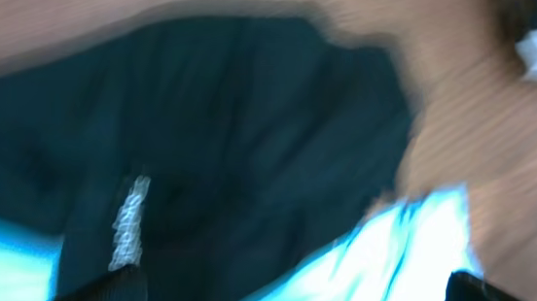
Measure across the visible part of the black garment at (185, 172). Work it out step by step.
Real span ~ 31.5 cm
Opposite edges: (32, 227), (403, 95)
Apparent span = sqrt((403 - 32)**2 + (227 - 95)**2) = 394 px
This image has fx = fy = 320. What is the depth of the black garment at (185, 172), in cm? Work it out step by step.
Depth = focal length * real span / apparent span = 320 * 31.5 / 394 = 25.6 cm
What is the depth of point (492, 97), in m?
0.325
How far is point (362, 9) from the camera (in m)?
0.294
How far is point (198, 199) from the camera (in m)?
0.229
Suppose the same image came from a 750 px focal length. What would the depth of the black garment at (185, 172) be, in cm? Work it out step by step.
Depth = focal length * real span / apparent span = 750 * 31.5 / 394 = 60.0 cm
